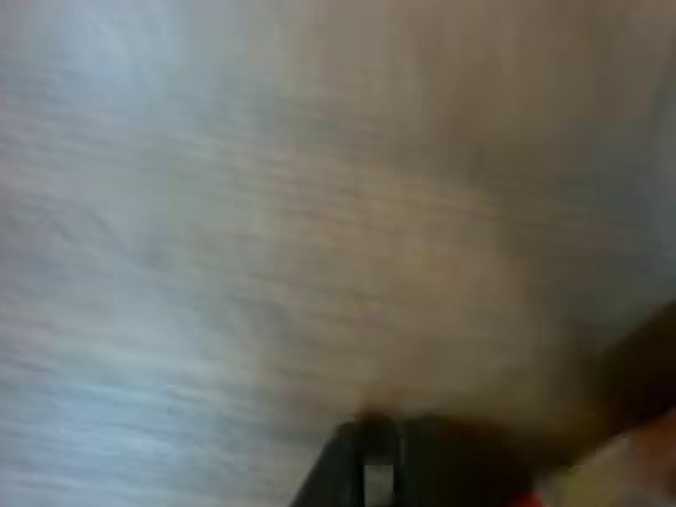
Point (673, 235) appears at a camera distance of 9.0 centimeters.
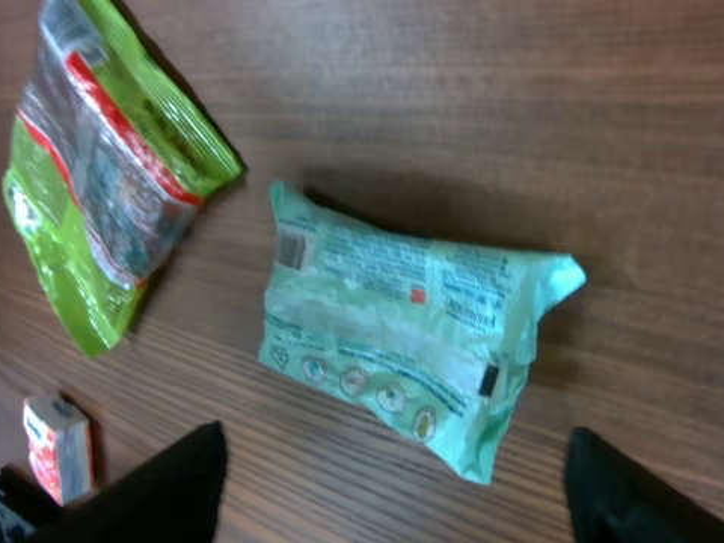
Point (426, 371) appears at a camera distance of 17.2 centimeters.
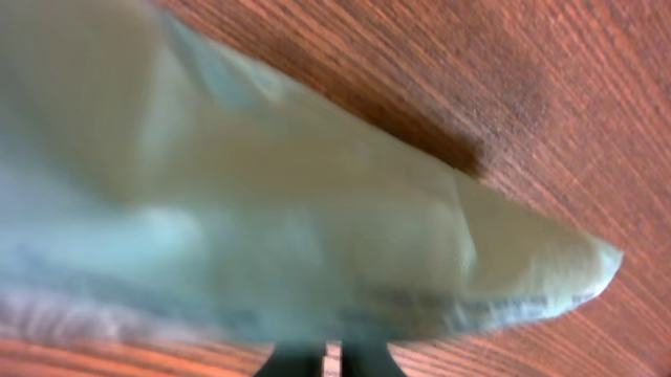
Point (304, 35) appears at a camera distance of 7.2 centimeters.
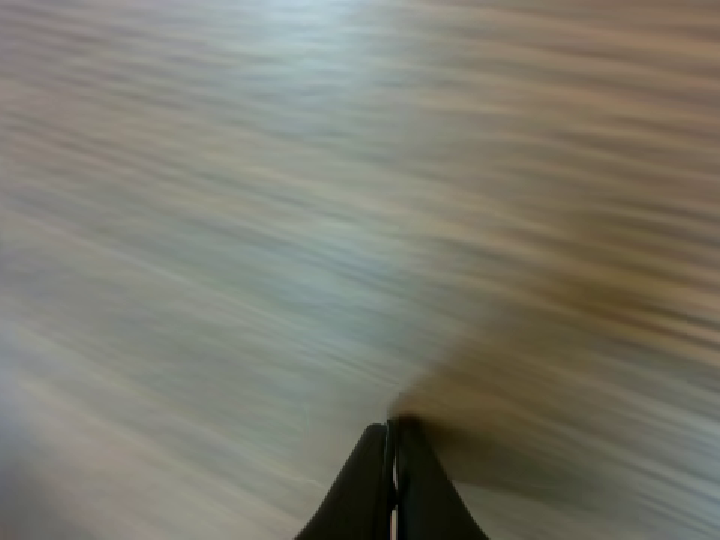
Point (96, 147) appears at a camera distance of 10.3 centimeters.
